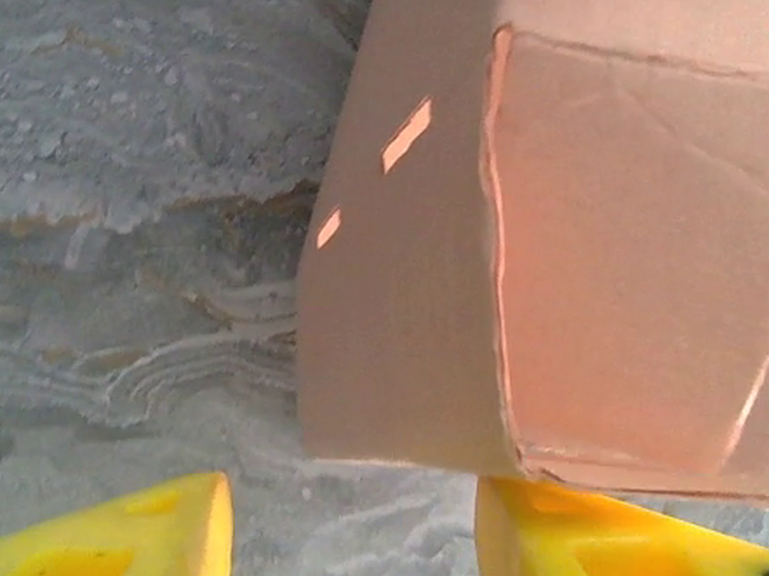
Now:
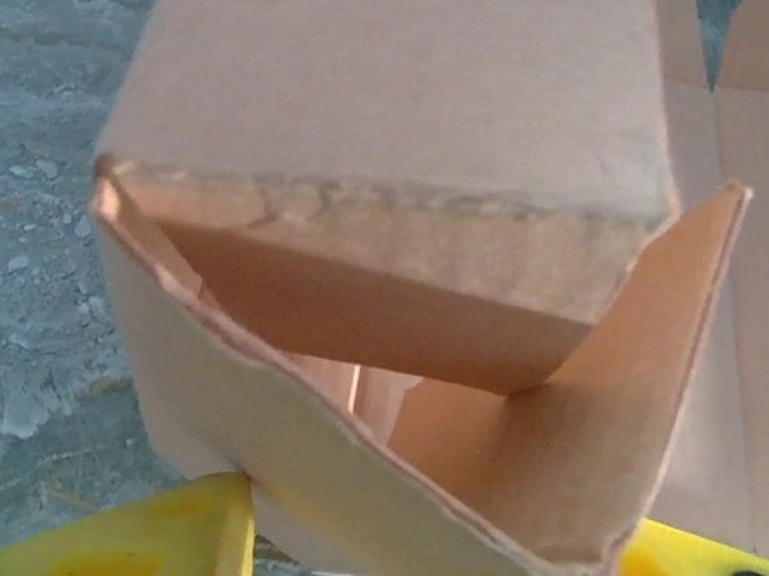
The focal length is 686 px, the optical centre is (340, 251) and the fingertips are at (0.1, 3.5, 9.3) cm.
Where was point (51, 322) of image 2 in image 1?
[145, 148]
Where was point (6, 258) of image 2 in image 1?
[109, 92]
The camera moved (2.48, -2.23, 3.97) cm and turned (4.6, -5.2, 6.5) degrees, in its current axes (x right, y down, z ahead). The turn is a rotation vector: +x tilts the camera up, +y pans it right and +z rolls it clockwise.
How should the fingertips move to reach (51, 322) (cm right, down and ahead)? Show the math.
Match in image 1: (145, 148)
Lens distortion: small
Corrected for the turn = (145, 148) rotated by (-4.6, 5.2, -6.5) degrees = (205, 224)
Parallax in x = 205 - 51 = 154 px
Pixels from centre = 205 - 340 = -135 px
Depth = (focal length × move right - pixels from centre × move ahead) / parallax = (686 × 2.48 - (-135) × 3.97) / 154 = (1701.28 - (-535.95)) / 154 = 2237.23 / 154 = 14.5 cm
Right of the camera = (x - centre x) × depth / focal length = (51 - 340) × 14.5 / 686 = -6.1 cm
Down from the camera = (y - centre y) × depth / focal length = (322 - 251) × 14.5 / 686 = 1.5 cm
Offset = (right, down, depth) - fingertips = (-6.1, 1.5, 14.5) - (0.1, 3.5, 9.3) = (-6.2, -2.0, 5.2) cm
Between the fingers? no
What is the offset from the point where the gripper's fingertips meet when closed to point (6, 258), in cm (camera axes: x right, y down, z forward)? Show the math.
Match in image 1: (109, 92)
Lens distortion: small
Corrected for the turn = (109, 92) rotated by (-4.6, 5.2, -6.5) degrees = (166, 175)
Parallax in x = 166 - 6 = 160 px
Pixels from centre = 166 - 340 = -174 px
Depth = (focal length × move right - pixels from centre × move ahead) / parallax = (686 × 2.48 - (-174) × 3.97) / 160 = (1701.28 - (-690.78)) / 160 = 2392.06 / 160 = 15.0 cm
Right of the camera = (x - centre x) × depth / focal length = (6 - 340) × 15.0 / 686 = -7.3 cm
Down from the camera = (y - centre y) × depth / focal length = (258 - 251) × 15.0 / 686 = 0.2 cm
Offset = (right, down, depth) - fingertips = (-7.3, 0.2, 15.0) - (0.1, 3.5, 9.3) = (-7.4, -3.3, 5.7) cm
Between the fingers? no
